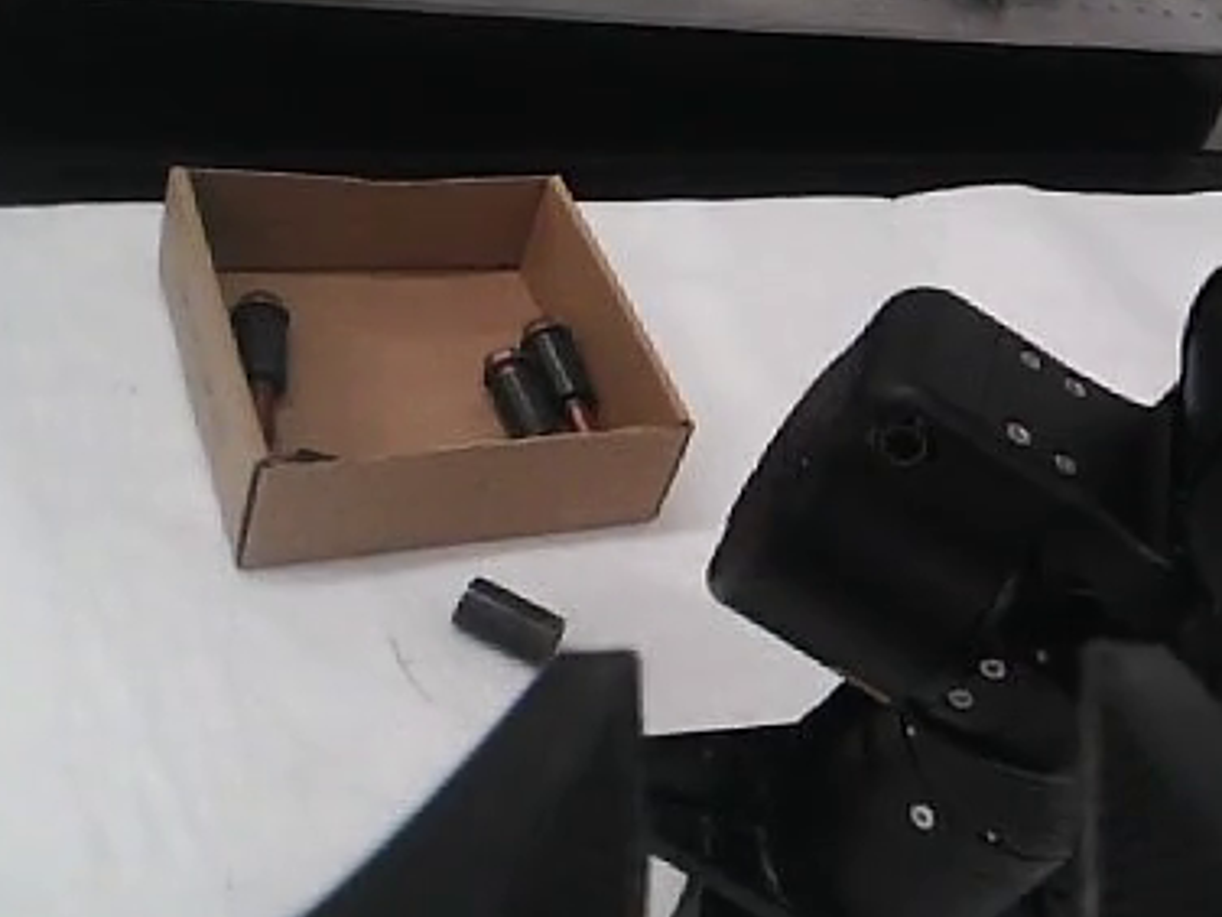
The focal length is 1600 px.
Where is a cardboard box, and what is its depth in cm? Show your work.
Location: (466, 492)
Opposite edges: (185, 375), (637, 322)
Size in the image = √((637 − 185)² + (375 − 322)²) = 455 px
True size ≈ 15.7 cm
Depth = focal length × true size / size in the image = 1600 × 15.7 / 455 = 55.2 cm
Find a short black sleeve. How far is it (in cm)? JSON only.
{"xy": [508, 625], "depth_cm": 52.2}
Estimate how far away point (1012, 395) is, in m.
0.28
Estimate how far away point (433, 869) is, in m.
0.09
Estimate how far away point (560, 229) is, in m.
0.65
